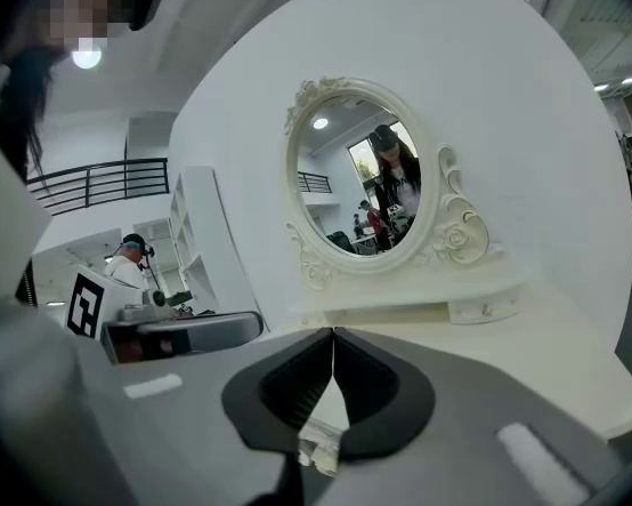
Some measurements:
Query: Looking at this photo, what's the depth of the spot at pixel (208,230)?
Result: About 37.5 inches
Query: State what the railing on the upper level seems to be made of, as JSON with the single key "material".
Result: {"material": "metal"}
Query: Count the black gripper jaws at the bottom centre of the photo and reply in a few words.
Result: Two jaws
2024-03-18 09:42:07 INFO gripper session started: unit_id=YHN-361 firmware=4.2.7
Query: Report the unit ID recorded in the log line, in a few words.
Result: YHN-361
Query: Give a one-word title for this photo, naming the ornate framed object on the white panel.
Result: Mirror
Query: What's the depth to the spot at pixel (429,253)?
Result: About 15.3 inches
